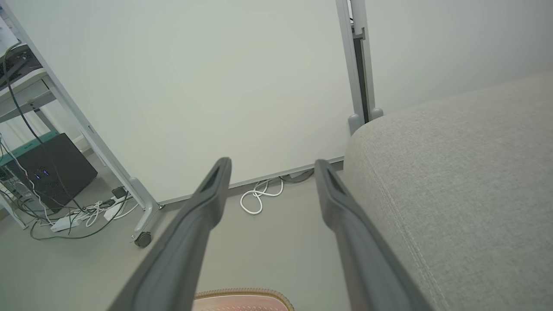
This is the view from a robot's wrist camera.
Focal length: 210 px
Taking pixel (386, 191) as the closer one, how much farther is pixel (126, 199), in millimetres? By about 993 millimetres.
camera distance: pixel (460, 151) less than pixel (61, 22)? Yes.
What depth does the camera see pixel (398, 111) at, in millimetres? 456 millimetres from the camera.
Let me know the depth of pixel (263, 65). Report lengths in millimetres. I'd estimate 674 millimetres.
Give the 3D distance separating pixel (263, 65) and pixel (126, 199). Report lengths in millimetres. Best guess: 1218 millimetres.
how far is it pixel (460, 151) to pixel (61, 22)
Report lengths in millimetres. I get 1064 millimetres.
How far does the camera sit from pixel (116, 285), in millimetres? Roughly 740 millimetres from the viewpoint.
